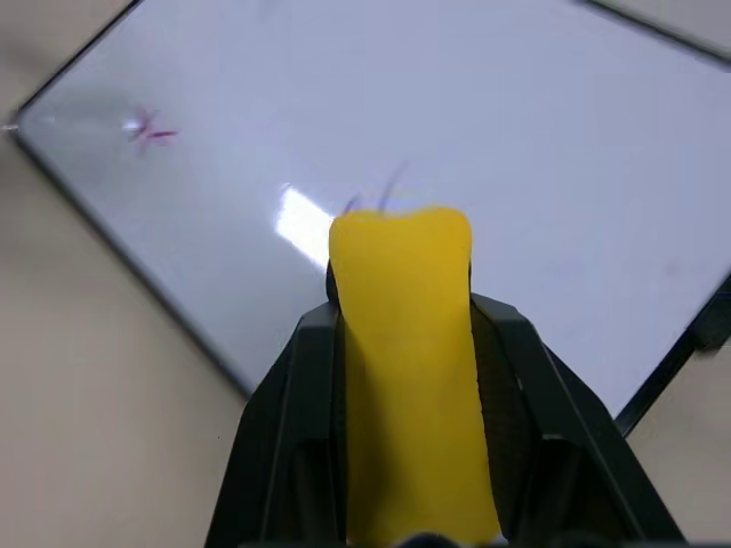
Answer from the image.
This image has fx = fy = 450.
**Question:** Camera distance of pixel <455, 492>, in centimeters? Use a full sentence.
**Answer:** The camera sees pixel <455, 492> at a depth of 8.0 cm.

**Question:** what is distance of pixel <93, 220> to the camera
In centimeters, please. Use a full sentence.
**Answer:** Pixel <93, 220> sits 19.3 cm from the camera.

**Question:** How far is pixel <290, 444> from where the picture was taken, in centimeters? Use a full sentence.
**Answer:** Measured from the camera, pixel <290, 444> is 6.1 cm away.

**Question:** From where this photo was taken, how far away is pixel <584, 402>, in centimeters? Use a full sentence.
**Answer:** Pixel <584, 402> appears at a camera distance of 6.6 cm.

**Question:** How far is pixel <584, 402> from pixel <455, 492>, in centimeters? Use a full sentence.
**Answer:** The 3D distance between pixel <584, 402> and pixel <455, 492> comes to 2.9 cm.

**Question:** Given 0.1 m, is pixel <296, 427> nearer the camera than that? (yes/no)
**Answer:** Yes

